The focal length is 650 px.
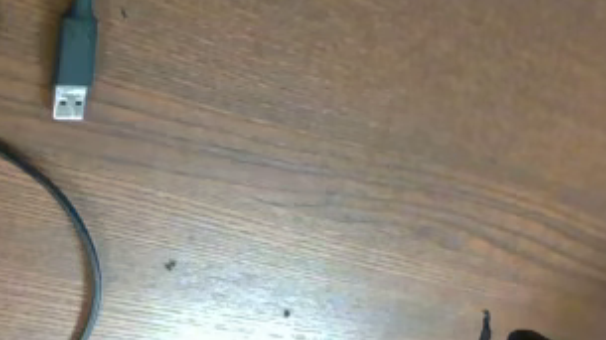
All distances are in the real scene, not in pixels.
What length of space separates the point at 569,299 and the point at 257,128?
0.256 metres

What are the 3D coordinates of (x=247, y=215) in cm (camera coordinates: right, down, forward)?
(-2.5, 2.0, 28.8)

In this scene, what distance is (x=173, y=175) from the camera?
26.3 cm

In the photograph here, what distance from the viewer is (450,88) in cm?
32.9

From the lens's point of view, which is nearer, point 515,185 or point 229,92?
point 229,92

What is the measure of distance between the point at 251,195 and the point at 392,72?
88mm

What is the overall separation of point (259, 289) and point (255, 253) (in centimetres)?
1.9

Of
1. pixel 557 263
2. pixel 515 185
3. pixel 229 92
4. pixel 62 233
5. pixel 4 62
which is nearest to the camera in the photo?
pixel 4 62

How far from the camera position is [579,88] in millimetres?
378

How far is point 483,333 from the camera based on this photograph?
39.8 centimetres

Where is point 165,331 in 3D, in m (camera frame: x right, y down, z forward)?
(-0.061, 0.071, 0.284)

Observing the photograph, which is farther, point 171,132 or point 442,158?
point 442,158

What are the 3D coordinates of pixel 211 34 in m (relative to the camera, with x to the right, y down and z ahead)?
(-0.037, -0.054, 0.254)

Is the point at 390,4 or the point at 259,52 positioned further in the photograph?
the point at 390,4

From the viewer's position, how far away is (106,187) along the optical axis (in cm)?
24.9

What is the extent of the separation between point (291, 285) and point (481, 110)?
0.132 m

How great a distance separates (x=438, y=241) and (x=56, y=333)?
0.199m

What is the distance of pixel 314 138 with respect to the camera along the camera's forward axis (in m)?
0.295

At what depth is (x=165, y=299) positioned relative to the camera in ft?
0.916

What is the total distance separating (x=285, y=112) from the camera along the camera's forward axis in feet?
0.928

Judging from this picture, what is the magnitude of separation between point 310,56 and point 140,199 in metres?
0.096

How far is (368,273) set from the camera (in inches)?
13.28

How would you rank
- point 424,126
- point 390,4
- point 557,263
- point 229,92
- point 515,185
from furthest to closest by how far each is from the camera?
1. point 557,263
2. point 515,185
3. point 424,126
4. point 390,4
5. point 229,92
